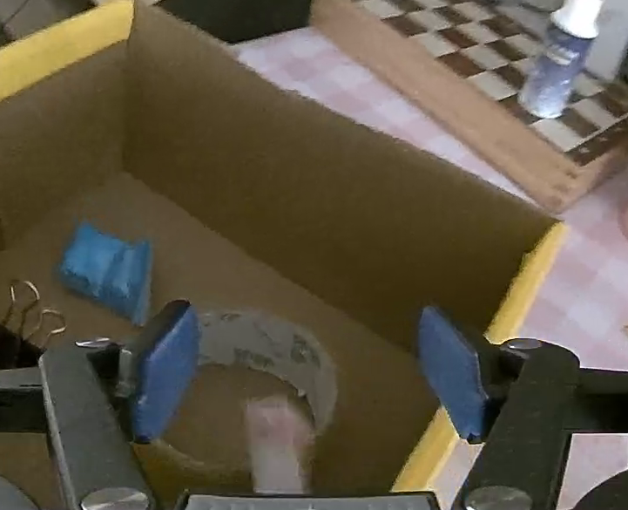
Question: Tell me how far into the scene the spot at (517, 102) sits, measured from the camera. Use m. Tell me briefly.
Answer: 0.446 m from the camera.

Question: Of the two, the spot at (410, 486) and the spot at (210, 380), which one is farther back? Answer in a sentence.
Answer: The spot at (210, 380) is deeper.

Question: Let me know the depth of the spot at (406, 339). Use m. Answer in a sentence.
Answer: I'd say 0.328 m.

